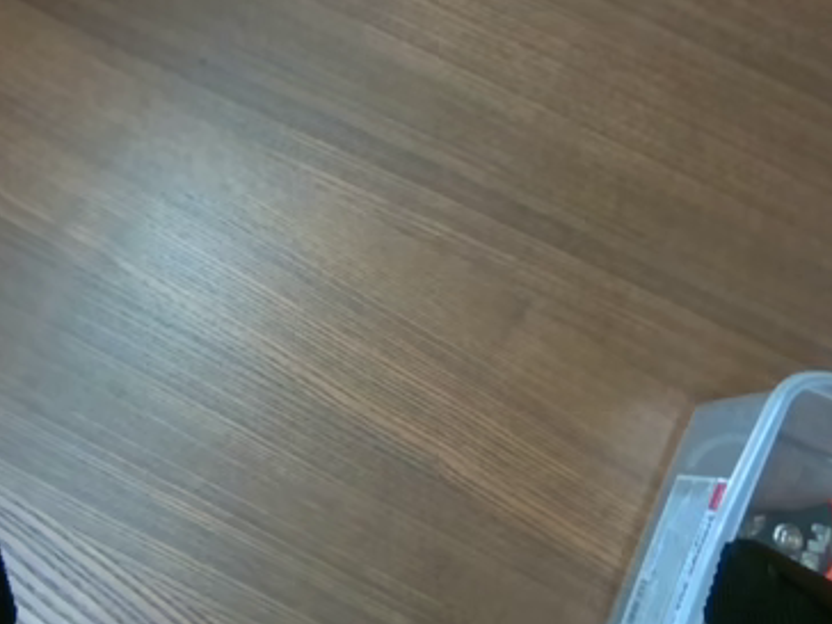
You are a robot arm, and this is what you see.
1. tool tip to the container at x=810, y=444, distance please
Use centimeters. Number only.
36.4
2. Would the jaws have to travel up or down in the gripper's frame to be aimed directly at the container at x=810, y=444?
down
